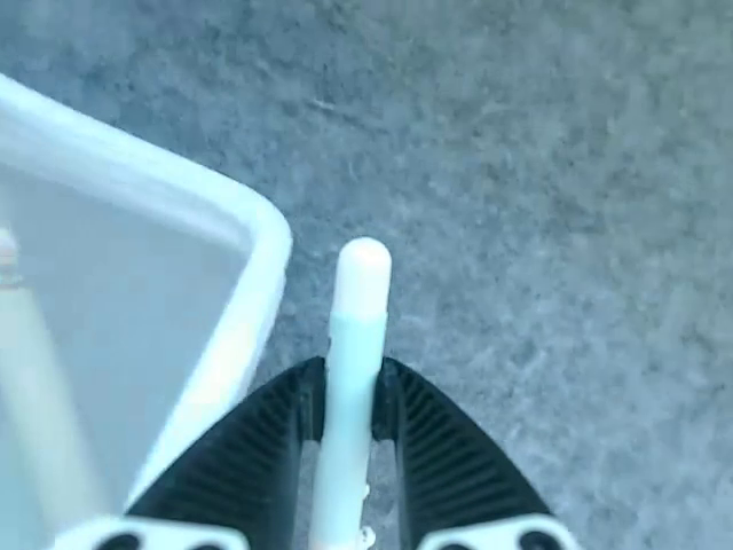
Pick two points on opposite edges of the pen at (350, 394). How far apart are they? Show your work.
Physical span ~ 1.1 cm
Endpoints: (327, 392), (372, 396)
Span in pixels = sqrt((372 - 327)**2 + (396 - 392)**2) = 45 px
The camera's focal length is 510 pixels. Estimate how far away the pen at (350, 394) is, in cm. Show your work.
Depth = focal length * physical span / span in pixels = 510 * 1.1 / 45 = 12.5 cm
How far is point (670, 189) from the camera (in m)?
0.166
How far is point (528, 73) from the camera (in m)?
0.164
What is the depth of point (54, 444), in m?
0.175
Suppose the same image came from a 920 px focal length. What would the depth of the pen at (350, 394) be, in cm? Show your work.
Depth = focal length * physical span / span in pixels = 920 * 1.1 / 45 = 22.5 cm
